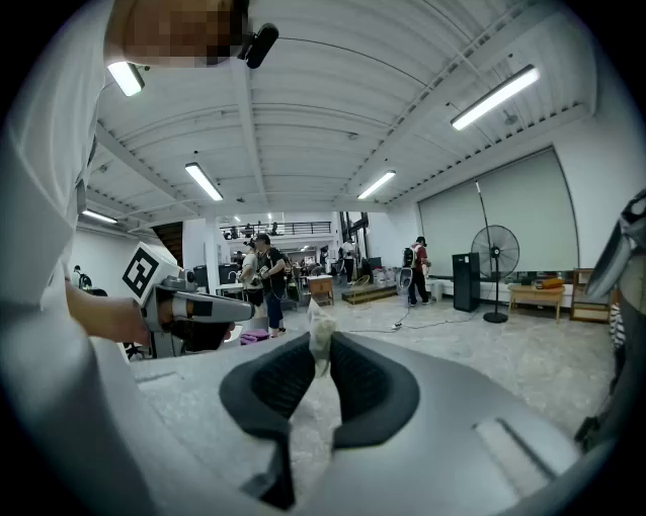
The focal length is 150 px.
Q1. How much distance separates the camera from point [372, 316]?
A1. About 2.86m

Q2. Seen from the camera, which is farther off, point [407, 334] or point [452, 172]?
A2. Point [452, 172]

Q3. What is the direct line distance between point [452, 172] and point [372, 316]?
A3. About 3.70m

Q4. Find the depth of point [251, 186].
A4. About 2.92m

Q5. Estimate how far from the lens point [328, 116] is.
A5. About 1.47m

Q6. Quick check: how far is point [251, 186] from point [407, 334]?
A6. About 3.97m

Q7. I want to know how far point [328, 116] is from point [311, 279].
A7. About 3.32m

